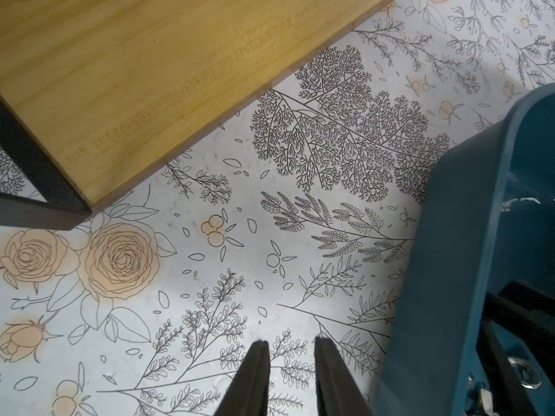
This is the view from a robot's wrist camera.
**The floral cloth at (103, 322) is the goal: which vertical direction on screen gets the dark teal storage box at (540, 167) there? Format: JSON**
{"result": "down"}

**Would the floral cloth at (103, 322) need to move right or left in this photo to end up aligned with the gripper? Format: JSON**
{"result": "right"}

**Determine if the floral cloth at (103, 322) sits right or left of the dark teal storage box at (540, 167) in the picture. Format: JSON**
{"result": "left"}

**Would the fingertips stop short of being level with the dark teal storage box at (540, 167) if the gripper moved 170 mm the way it points? Format: JSON**
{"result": false}

